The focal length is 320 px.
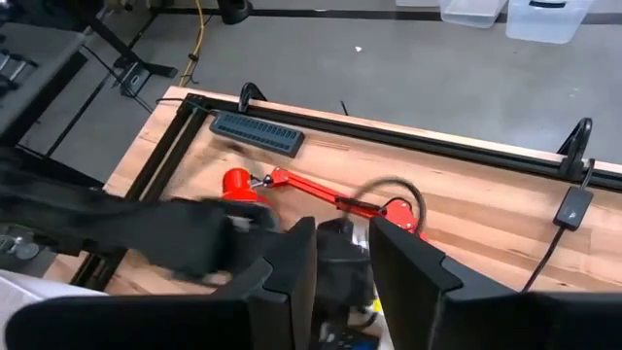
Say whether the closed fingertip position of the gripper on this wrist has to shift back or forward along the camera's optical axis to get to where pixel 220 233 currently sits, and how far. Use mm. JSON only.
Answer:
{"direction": "forward", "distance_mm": 186}

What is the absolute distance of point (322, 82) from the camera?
1.885 meters

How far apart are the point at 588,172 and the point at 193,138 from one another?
2.427 ft

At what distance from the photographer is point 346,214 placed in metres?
0.535

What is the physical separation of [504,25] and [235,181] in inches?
69.49

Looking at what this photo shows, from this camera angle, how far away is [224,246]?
30.0cm

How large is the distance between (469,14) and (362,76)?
25.63 inches

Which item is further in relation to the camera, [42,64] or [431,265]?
[42,64]

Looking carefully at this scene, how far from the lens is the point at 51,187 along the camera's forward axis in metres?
0.284

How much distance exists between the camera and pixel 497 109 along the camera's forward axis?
1.448 meters

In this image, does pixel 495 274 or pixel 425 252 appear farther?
pixel 495 274

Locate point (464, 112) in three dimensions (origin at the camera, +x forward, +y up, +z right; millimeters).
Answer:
(1496, 306, 713)

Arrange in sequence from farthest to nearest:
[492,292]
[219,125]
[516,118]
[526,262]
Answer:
[516,118] > [219,125] > [526,262] > [492,292]

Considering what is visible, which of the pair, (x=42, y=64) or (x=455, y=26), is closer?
(x=42, y=64)

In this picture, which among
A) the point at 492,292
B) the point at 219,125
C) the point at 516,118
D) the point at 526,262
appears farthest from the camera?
the point at 516,118

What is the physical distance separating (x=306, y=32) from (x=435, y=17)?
2.720 feet

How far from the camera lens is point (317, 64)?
196.1 centimetres

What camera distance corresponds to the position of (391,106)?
5.389 ft

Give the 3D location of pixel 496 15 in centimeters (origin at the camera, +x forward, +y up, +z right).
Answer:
(161.2, 83.6, 93.9)

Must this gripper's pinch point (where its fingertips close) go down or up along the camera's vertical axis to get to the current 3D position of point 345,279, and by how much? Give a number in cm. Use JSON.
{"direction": "down", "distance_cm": 8.0}

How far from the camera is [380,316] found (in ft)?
1.446

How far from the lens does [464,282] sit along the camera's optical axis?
2.43 inches

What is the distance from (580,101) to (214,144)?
1.532 meters

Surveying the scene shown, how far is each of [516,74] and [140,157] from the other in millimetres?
1636

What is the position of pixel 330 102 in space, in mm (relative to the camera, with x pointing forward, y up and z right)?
(1788, 419, 91)

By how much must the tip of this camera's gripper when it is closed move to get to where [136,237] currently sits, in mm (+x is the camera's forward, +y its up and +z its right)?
(174, -37, -173)

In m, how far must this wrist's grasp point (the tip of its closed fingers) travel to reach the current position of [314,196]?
0.463
